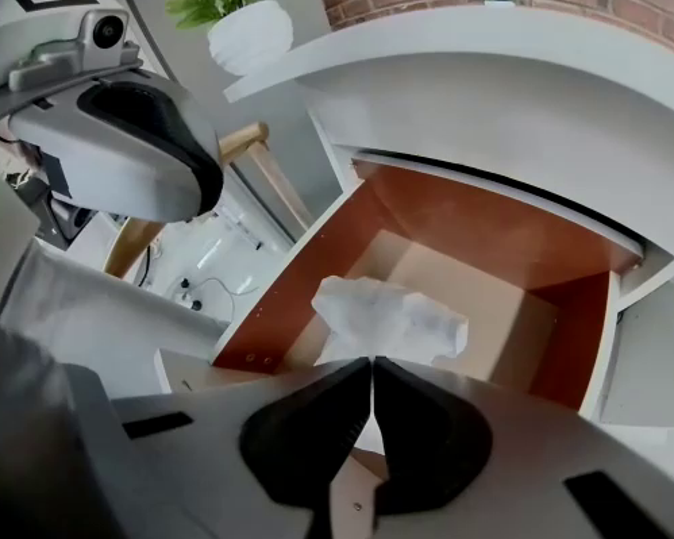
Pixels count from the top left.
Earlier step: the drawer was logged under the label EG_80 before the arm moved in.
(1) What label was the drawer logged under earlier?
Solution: EG_80
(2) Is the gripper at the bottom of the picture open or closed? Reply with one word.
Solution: Closed
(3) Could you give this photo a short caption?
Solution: Robot gripper over an open drawer
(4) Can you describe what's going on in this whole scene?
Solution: A gripper with black fingertips hangs over an open drawer with reddish-brown sides, and a crumpled white item lies inside. Another grey and black robot part is at the upper left, near a white pot with a green plant. Some wooden legs and cables on a pale floor are visible to the left, and a bit of brick wall shows at the top.
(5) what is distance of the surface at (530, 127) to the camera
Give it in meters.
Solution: 0.062
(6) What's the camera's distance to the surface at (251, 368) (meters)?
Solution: 0.240
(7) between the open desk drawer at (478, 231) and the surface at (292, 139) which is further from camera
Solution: surface at (292, 139)
